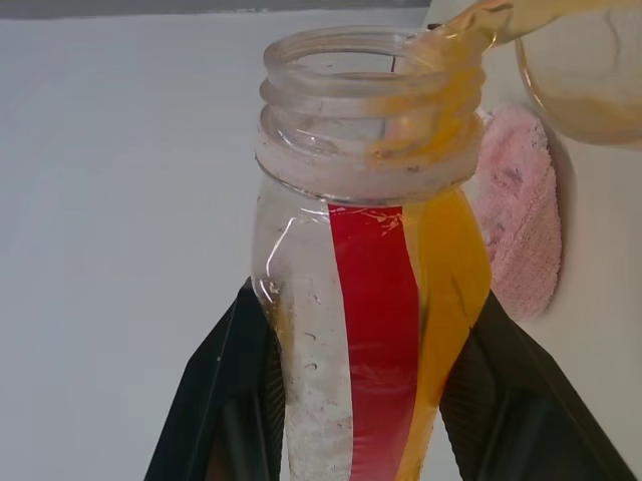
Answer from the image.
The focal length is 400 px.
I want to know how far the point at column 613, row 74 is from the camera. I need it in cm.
The depth is 25.3cm.

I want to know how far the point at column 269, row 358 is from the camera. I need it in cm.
The depth is 6.7cm.

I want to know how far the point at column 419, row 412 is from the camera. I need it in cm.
The depth is 7.5cm.

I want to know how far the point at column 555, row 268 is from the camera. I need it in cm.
The depth is 30.2cm.

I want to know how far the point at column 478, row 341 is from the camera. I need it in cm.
The depth is 6.4cm.

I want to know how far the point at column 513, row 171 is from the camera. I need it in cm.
The depth is 32.5cm.

